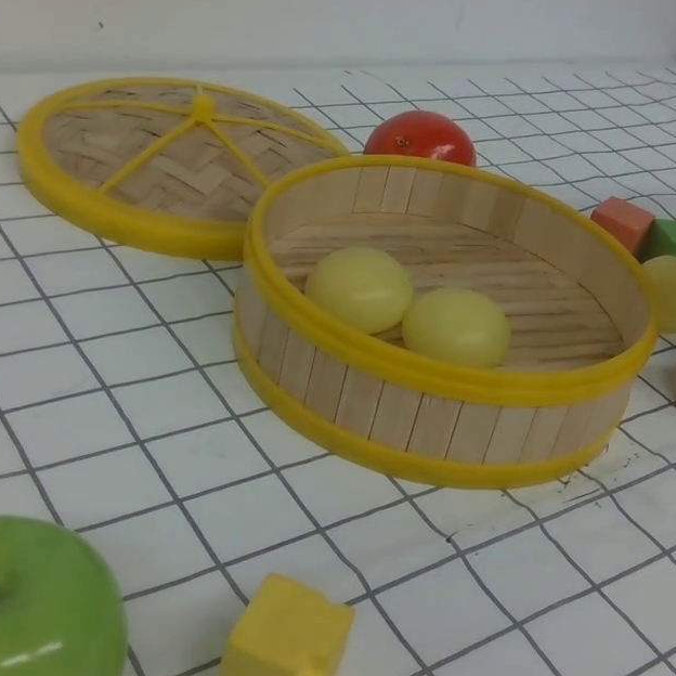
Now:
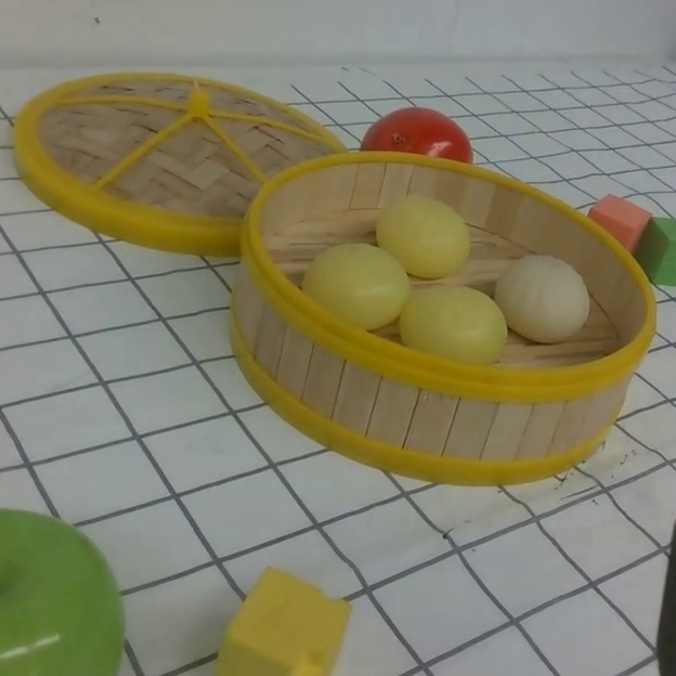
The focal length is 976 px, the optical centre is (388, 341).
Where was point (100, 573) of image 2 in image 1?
[102, 579]
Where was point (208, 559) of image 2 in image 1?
[211, 564]
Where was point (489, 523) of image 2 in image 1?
[492, 527]
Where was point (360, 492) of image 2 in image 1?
[363, 496]
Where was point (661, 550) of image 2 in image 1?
[665, 553]
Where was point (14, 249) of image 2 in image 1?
[17, 254]
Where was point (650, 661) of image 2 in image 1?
[656, 663]
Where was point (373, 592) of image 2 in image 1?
[376, 596]
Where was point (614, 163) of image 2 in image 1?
[617, 165]
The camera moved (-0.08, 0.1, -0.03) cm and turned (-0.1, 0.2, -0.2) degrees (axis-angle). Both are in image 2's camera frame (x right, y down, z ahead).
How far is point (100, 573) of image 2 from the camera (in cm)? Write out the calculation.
Same point in image 1: (102, 579)
Lens distortion: small
Corrected for the turn = (102, 579) rotated by (0.1, -0.2, 0.2) degrees = (98, 576)
Parallax in y = 576 - 573 = 3 px, too small to triangulate
Estimated depth: about 30.6 cm
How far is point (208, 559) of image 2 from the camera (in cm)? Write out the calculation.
Same point in image 1: (211, 564)
Lens distortion: small
Corrected for the turn = (211, 564) rotated by (0.1, -0.2, 0.2) degrees = (207, 562)
Parallax in y = 562 - 559 = 3 px, too small to triangulate
Estimated depth: about 39.6 cm
